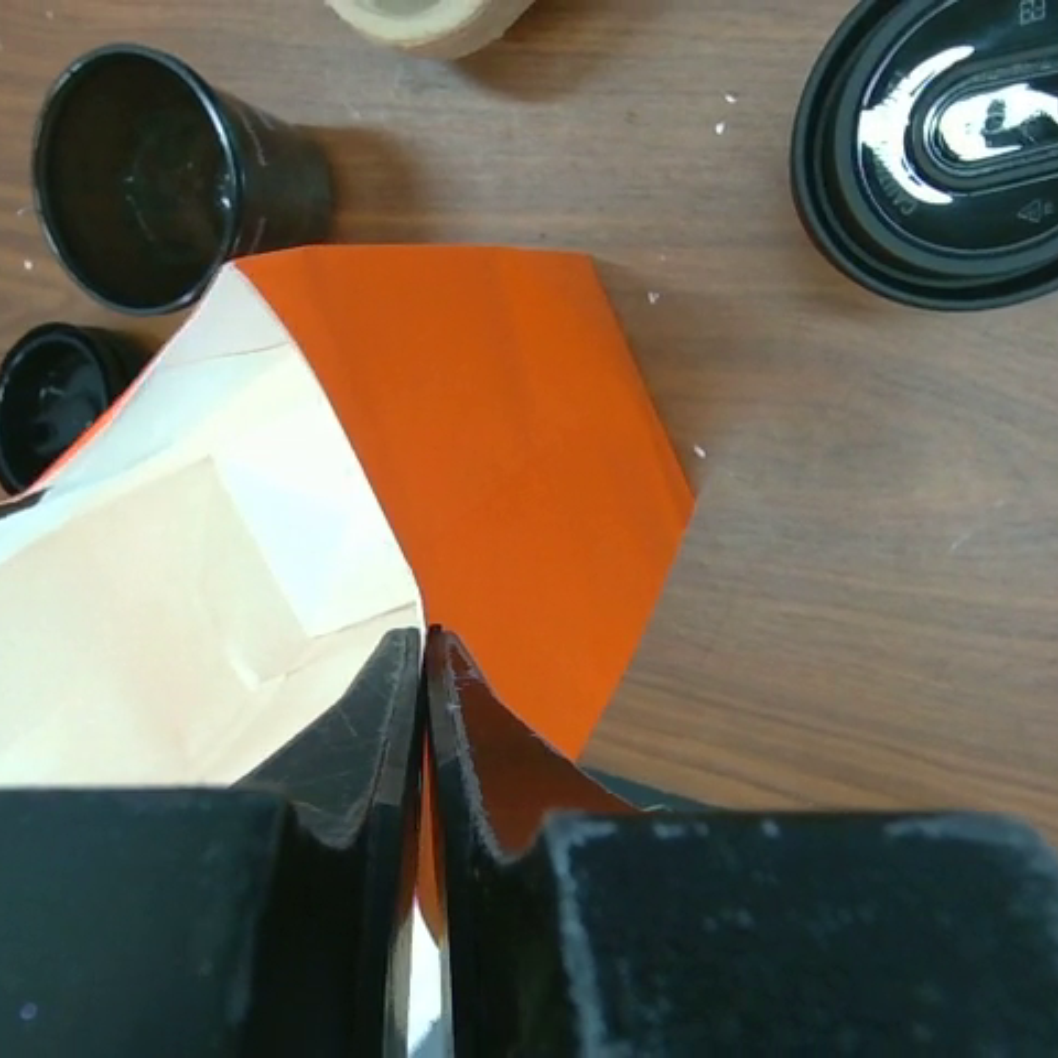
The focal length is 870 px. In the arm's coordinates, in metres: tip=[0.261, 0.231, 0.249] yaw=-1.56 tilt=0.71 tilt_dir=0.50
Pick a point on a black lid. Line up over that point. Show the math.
Black lid: pixel (953, 175)
Going straight down, the gripper lands at: (644, 447)
Error right in the picture ~ 0.087 m
Error up in the picture ~ 0.088 m
Picture right, in the arm's axes = (cos(yaw), sin(yaw)) = (cos(-1.56), sin(-1.56)) = (0.011, -1.000)
Picture up, in the arm's axes = (-sin(yaw), cos(yaw)) = (1.000, 0.011)
Move = error right * picture right + error up * picture up = 0.087 * (0.011, -1.000) + 0.088 * (1.000, 0.011) = (0.089, -0.086) m
Target = tip + move = (0.261, 0.231) + (0.089, -0.086) = (0.350, 0.145) m
Length of the move = sqrt(0.089**2 + (-0.086)**2) = 0.124 m
Lined up before the move (within 0.02 m)? 0.124 >= 0.02, so no
